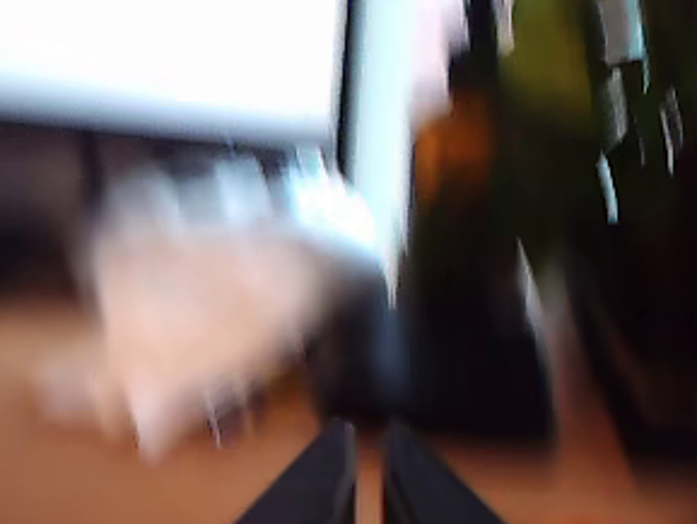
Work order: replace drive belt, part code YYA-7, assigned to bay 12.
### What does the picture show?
A very blurry view of an orange-brown surface with a pale beige object, dark shapes behind it, a bright white area above, and dark gripper tips at the bottom.

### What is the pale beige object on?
An orange-brown surface.

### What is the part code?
YYA-7

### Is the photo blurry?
Yes, very blurry.

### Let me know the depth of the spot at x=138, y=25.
About 43.1 cm from the camera.

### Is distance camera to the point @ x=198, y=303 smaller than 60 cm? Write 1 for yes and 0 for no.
1

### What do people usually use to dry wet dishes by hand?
A dish towel.

